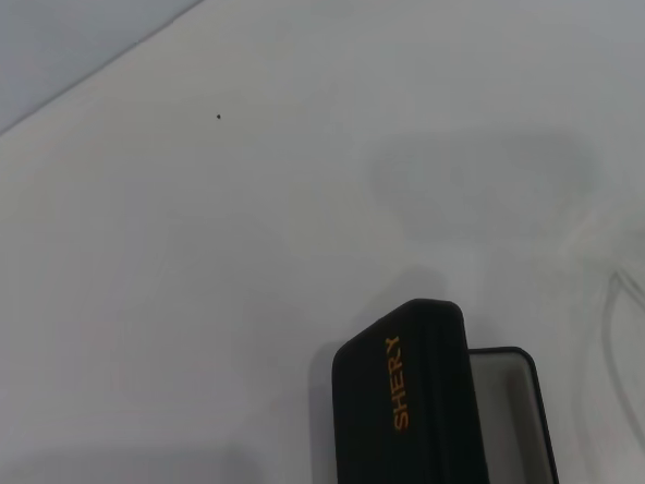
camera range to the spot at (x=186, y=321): 291 mm
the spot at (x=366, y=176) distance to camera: 323 mm
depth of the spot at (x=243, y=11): 370 mm
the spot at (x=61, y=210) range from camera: 316 mm
